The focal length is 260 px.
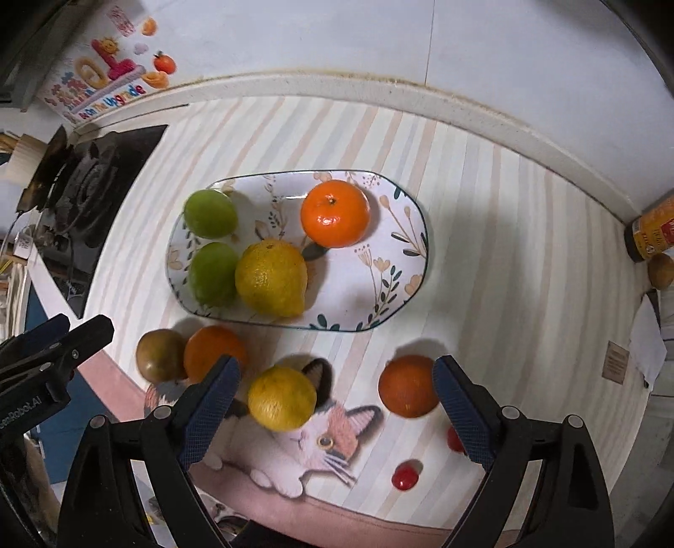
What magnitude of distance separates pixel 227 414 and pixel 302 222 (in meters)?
0.212

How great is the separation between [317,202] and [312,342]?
127 millimetres

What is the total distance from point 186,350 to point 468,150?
0.385 metres

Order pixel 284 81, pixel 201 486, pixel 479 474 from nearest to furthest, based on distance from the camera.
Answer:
pixel 479 474 < pixel 201 486 < pixel 284 81

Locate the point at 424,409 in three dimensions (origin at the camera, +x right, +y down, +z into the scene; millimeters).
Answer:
(69, 94, 175)

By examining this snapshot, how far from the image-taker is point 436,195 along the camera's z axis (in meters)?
0.256

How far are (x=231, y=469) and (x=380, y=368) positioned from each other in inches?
8.09

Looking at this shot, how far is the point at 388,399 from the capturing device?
0.607 feet

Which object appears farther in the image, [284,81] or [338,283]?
[284,81]

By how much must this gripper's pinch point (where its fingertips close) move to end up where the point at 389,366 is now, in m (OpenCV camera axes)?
(0.042, 0.027, 0.071)

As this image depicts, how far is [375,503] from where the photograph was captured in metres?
0.199

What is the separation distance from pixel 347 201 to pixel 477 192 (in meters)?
0.162

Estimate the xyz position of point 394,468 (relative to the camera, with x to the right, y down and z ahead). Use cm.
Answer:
(5.9, 17.9, 20.6)

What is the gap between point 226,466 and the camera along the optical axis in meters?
0.225

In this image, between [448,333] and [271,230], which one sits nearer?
[448,333]

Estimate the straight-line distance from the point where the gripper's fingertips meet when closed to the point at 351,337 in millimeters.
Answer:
111

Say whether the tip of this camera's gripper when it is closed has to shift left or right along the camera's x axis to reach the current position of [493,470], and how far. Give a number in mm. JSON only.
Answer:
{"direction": "right", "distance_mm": 40}

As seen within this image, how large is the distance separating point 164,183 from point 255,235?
212mm

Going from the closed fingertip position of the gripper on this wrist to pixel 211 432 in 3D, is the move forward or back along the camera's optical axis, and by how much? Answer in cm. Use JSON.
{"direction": "back", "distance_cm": 5.1}

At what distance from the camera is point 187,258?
0.264 metres

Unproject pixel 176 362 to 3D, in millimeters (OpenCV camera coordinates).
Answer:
(-154, 73, 212)

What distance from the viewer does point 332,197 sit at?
209 millimetres

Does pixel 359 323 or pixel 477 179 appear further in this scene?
pixel 477 179

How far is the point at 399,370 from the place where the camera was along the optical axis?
0.187 metres

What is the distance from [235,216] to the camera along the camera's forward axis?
0.248 meters

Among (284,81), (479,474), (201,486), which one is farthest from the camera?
(284,81)

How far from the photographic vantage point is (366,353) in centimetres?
23.4
